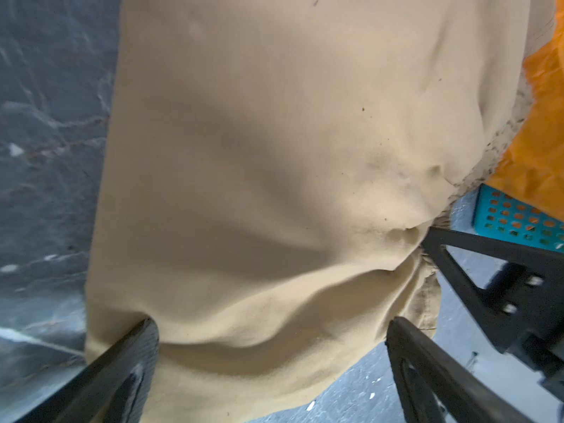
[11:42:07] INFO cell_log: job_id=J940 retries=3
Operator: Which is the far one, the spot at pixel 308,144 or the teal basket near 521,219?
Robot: teal basket near 521,219
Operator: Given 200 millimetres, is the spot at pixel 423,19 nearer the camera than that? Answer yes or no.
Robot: Yes
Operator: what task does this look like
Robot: handling or folding cloth
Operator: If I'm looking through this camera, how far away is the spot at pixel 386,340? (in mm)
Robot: 103
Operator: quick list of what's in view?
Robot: A beige piece of fabric, a dark marbled surface, a teal item with holes, something orange, and black gripper parts.
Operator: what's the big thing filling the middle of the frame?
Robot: It's a beige piece of cloth, maybe a garment.
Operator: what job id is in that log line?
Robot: The job id is J940.
